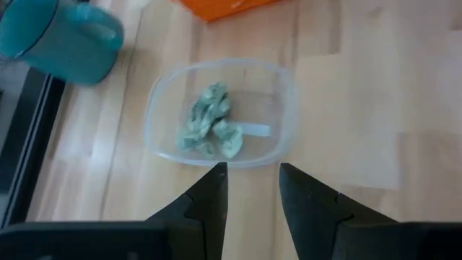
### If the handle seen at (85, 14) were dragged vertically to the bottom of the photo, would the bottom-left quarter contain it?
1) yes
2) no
1

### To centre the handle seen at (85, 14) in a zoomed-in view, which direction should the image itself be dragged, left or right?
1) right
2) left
1

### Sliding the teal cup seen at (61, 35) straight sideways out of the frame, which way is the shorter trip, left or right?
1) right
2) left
2

